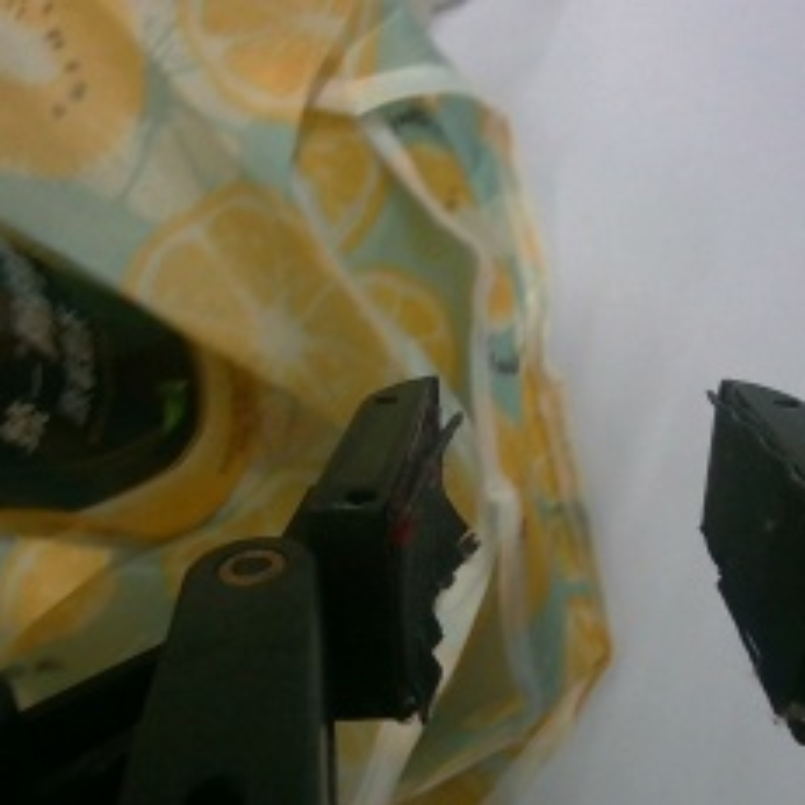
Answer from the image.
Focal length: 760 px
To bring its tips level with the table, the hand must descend 7.7cm.
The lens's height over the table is 19.1cm.
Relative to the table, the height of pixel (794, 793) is 0.0cm.
